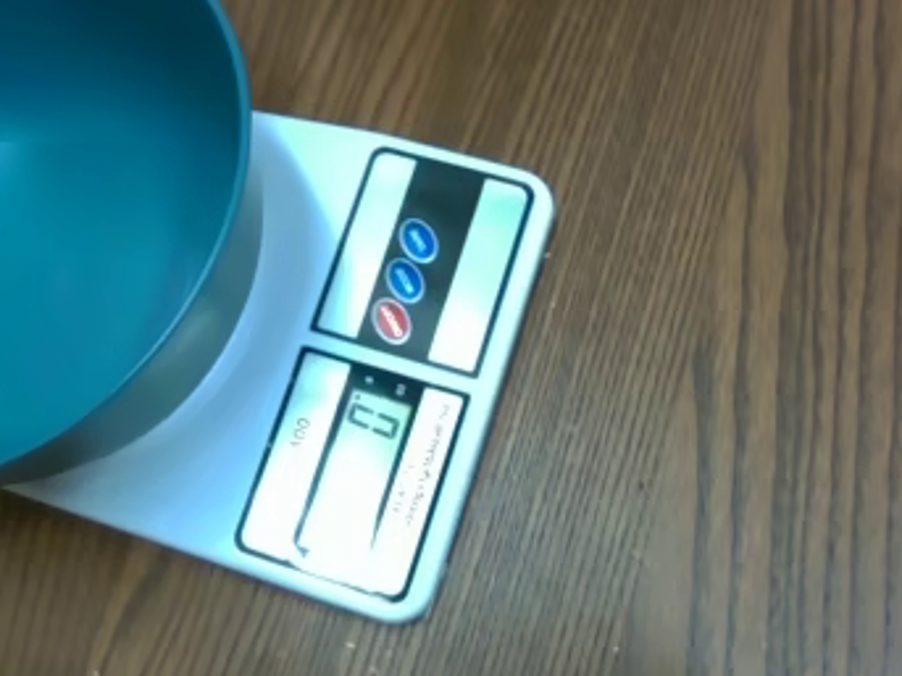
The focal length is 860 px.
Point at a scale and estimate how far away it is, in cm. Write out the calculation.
Pixel: (298, 477)
Endpoints: (217, 564), (367, 132)
Size in pixels = sqrt((367 - 217)**2 + (564 - 132)**2) = 457 px
Physical size ~ 15.2 cm
Depth = focal length * physical size / size in pixels = 860 * 15.2 / 457 = 28.6 cm
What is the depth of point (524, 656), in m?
0.258
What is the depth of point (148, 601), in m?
0.288
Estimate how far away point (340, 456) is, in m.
0.265
